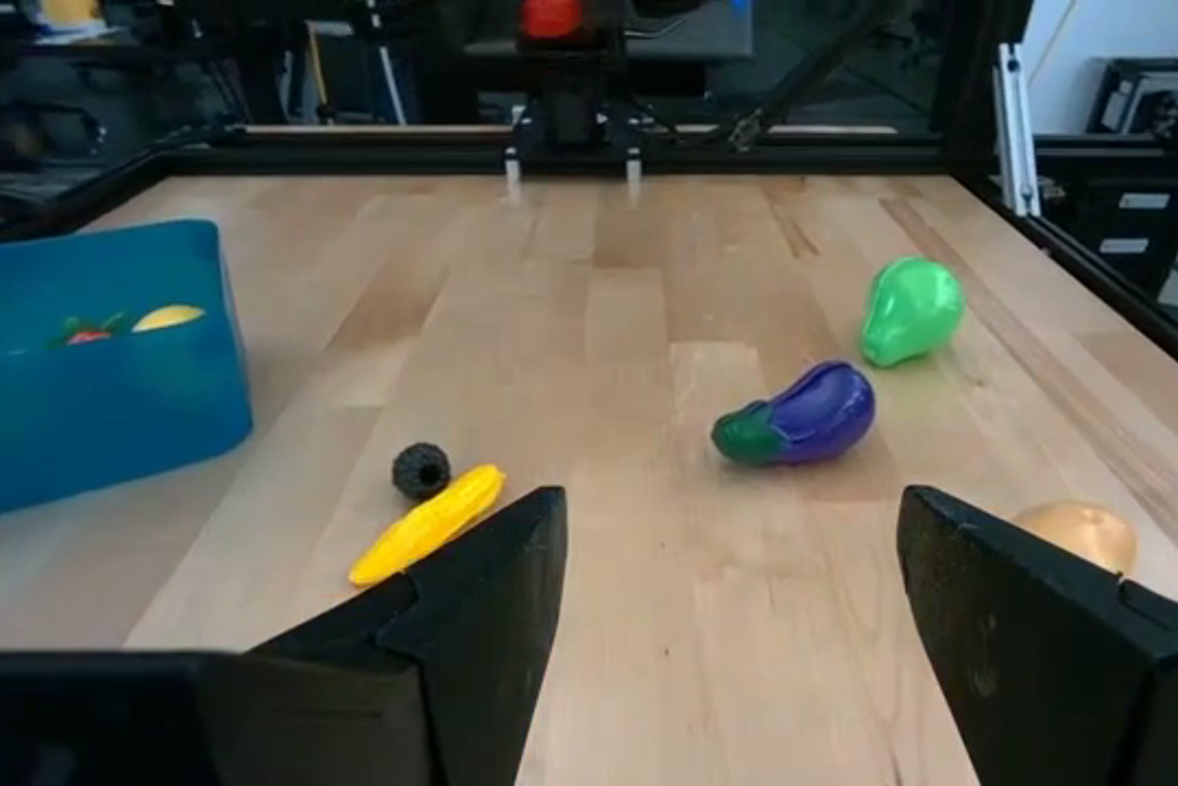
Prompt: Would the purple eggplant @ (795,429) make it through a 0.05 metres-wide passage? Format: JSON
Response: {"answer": true}

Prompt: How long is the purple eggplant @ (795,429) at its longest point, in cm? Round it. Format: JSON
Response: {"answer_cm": 6}

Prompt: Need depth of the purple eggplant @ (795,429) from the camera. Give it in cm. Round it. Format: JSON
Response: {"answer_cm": 29}

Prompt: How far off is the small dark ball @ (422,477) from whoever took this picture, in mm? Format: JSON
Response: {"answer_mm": 274}

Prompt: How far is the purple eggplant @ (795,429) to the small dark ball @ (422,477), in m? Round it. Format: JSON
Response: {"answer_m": 0.15}

